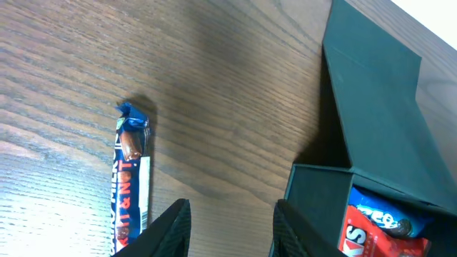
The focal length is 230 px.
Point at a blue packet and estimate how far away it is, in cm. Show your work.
Pixel: (131, 174)
Endpoints: (111, 178), (148, 180)
Span in pixels = sqrt((148 - 111)**2 + (180 - 178)**2) = 37 px
Physical span ~ 2.8 cm
Depth = focal length * physical span / span in pixels = 230 * 2.8 / 37 = 17.4 cm
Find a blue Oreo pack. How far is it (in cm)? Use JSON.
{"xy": [402, 224], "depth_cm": 27.4}
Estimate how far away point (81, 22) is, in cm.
19.9
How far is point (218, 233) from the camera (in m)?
0.236
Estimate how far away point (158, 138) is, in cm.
21.8
